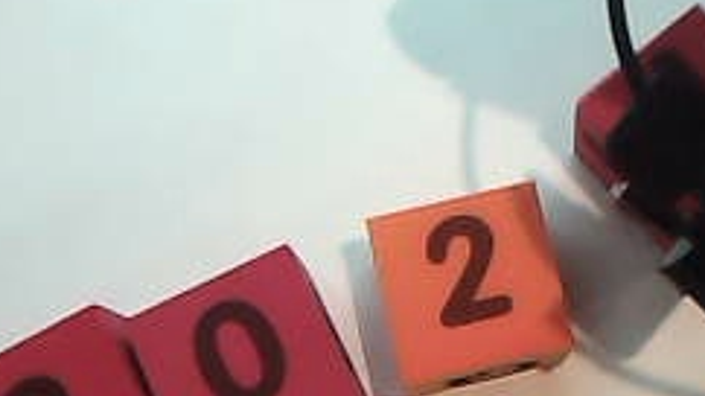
How wide is the orange block at pixel (x=470, y=280) where the fingers would close on it?

51 millimetres

the depth at the red block at pixel (x=243, y=359)?

373 millimetres

Please report the distance between the lens and the orange block at pixel (x=470, y=280).

382 millimetres

